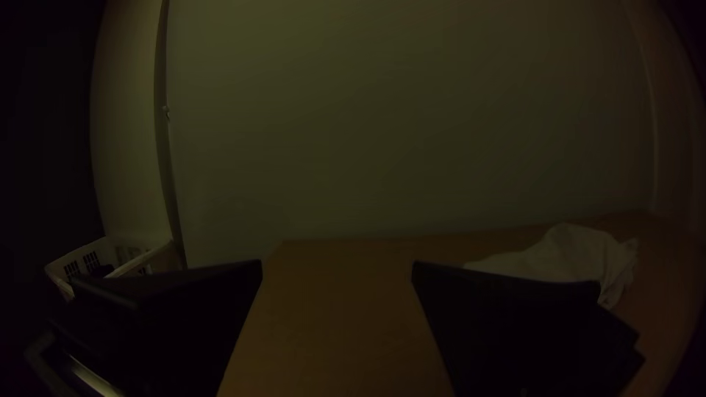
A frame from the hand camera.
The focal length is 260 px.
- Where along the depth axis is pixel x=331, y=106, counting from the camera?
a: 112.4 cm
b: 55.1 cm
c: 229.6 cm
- b
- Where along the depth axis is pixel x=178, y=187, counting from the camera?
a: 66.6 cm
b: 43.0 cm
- a
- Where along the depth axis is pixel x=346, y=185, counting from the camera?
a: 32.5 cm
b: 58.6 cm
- b
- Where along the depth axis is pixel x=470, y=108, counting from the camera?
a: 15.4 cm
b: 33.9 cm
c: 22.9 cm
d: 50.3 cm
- d
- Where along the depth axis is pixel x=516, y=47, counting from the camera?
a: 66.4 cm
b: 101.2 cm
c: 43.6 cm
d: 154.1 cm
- c
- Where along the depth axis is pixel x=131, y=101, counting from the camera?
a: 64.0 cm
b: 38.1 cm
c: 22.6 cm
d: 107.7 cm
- a
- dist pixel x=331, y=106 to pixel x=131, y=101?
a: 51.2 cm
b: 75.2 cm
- b
